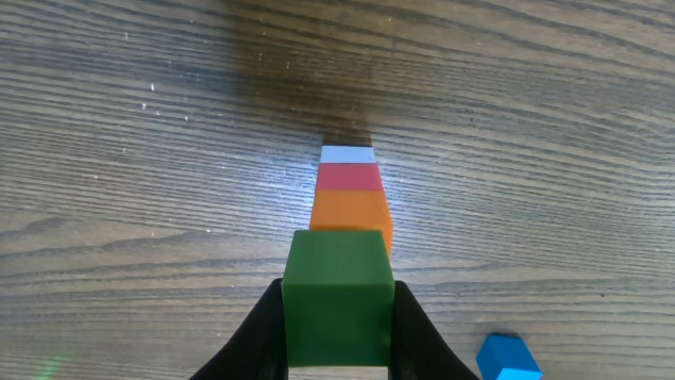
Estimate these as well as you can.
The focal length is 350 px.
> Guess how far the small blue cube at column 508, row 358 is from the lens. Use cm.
21.9 cm.
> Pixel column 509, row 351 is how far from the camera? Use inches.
8.8 in.
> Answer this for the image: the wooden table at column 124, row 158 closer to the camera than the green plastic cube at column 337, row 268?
No.
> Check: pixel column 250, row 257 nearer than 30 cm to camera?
Yes.
